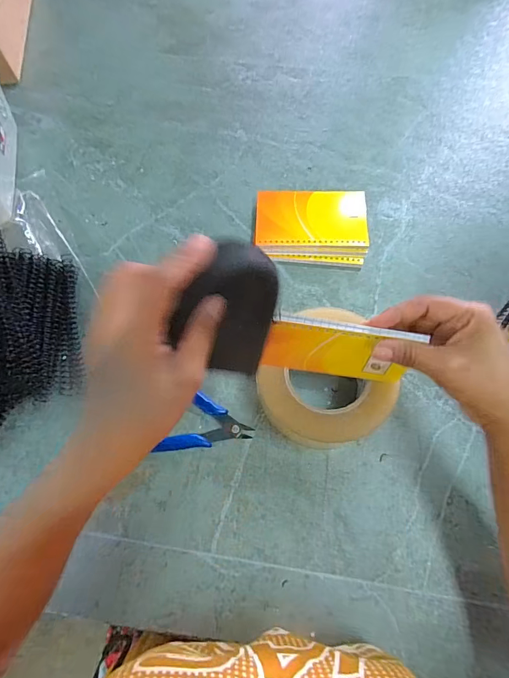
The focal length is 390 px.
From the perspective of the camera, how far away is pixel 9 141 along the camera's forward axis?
0.540 meters

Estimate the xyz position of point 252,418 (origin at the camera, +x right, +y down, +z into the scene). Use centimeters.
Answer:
(-0.3, 8.1, 39.8)

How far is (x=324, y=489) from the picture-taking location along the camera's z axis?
0.373 metres

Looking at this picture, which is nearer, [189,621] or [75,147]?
[189,621]

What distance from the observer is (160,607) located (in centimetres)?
34.1

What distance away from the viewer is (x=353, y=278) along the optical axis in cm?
45.8

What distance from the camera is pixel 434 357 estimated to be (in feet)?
0.894

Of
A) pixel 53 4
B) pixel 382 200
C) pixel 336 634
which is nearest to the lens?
pixel 336 634

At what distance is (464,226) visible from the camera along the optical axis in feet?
1.590

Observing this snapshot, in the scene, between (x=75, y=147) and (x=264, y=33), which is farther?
(x=264, y=33)

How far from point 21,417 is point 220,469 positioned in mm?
214

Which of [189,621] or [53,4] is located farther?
[53,4]

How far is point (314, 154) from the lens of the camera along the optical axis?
537mm

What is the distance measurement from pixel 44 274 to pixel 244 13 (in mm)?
582

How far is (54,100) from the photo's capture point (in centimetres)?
58.8

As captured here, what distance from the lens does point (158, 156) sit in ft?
1.784

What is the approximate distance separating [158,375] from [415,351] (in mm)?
180

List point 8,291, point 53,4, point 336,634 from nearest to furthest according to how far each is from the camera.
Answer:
point 336,634
point 8,291
point 53,4

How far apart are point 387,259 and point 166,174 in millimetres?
311

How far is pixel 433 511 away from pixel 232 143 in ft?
1.672

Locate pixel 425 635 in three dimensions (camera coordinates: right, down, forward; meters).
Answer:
(0.143, 0.247, 0.327)

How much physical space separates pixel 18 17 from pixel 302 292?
24.74 inches

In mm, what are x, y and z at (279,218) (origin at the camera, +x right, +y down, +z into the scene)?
(30, -145, 471)
